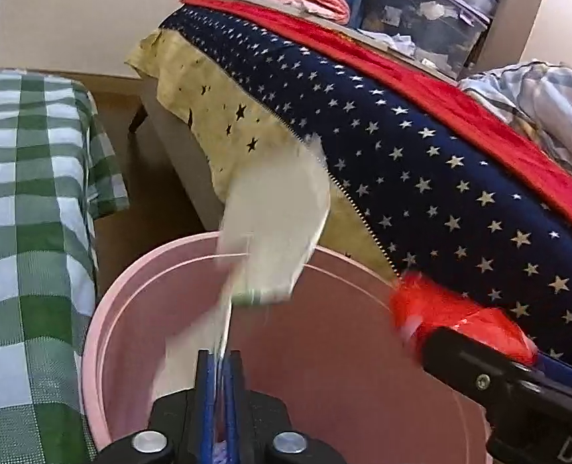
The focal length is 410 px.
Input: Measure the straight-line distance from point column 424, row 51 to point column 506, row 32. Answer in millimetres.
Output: 656 mm.
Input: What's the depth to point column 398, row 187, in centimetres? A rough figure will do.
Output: 32 cm.
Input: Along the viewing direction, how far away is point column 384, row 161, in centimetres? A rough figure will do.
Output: 34 cm.
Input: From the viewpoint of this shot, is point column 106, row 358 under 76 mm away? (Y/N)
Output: N.
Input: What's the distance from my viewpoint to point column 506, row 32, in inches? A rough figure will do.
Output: 80 in.
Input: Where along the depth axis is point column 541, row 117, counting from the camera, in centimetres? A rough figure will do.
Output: 68 cm.
